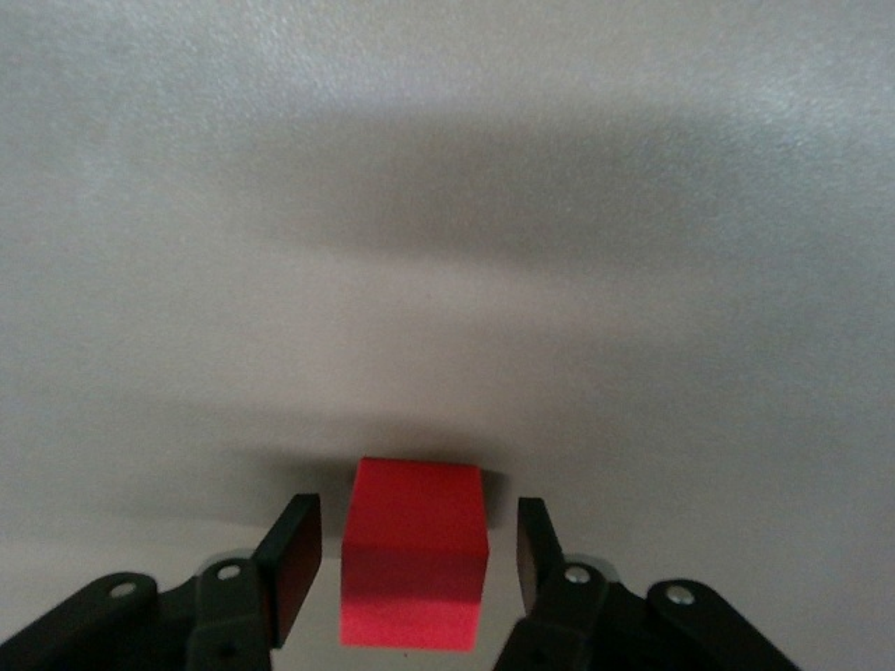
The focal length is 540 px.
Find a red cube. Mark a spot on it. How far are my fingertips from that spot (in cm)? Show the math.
Where the fingertips would meet: at (417, 546), depth ≈ 16.4 cm
Red cube: at (414, 544), depth ≈ 13.0 cm
Forward = object depth − fingertip depth = 13.0 − 16.4 = -3.4 cm
Right of the fingertips ≈ 0.1 cm
Down from the fingertips ≈ -1.3 cm
Straight-line distance = √(forward² + right² + down²) = √((-3.4)² + 0.1² + (-1.3)²) = 3.6 cm
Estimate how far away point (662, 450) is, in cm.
15.2
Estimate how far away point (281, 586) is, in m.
0.125
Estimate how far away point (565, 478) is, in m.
0.154
